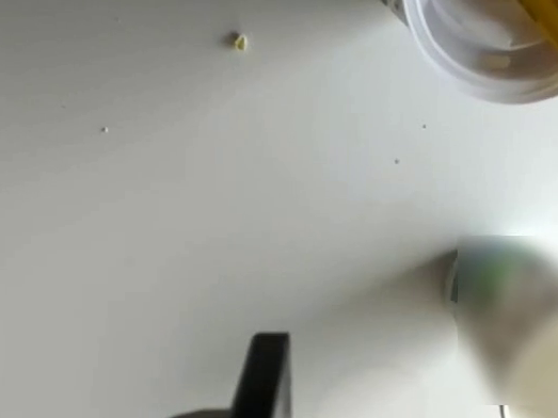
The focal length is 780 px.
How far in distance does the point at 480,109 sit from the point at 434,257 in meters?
0.086

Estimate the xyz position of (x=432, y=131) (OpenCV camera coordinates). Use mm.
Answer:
(81, -40, 409)

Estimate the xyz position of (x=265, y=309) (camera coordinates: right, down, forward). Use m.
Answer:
(-0.007, 0.056, 0.429)

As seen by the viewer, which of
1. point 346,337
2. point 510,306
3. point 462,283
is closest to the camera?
point 510,306

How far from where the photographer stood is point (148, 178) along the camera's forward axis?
393mm

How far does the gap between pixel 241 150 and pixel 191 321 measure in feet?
0.322

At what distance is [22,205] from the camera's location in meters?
0.387

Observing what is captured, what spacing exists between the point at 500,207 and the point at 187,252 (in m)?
0.174

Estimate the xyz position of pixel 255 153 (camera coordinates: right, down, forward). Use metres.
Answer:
(-0.011, -0.027, 0.397)

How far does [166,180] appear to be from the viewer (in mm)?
395

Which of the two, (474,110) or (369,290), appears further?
(369,290)

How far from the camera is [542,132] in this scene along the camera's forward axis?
0.420m

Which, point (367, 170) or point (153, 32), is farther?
point (367, 170)

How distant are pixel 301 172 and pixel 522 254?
129 millimetres

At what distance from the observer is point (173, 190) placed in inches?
15.62

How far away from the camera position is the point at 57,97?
14.65 inches

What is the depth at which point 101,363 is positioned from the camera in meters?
0.423

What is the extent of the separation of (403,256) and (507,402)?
0.113m

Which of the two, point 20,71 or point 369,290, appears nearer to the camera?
point 20,71

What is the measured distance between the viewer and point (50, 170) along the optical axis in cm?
38.3

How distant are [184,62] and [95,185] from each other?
0.073m

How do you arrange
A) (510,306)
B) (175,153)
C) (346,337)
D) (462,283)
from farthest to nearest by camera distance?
1. (346,337)
2. (462,283)
3. (175,153)
4. (510,306)

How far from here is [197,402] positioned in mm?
443
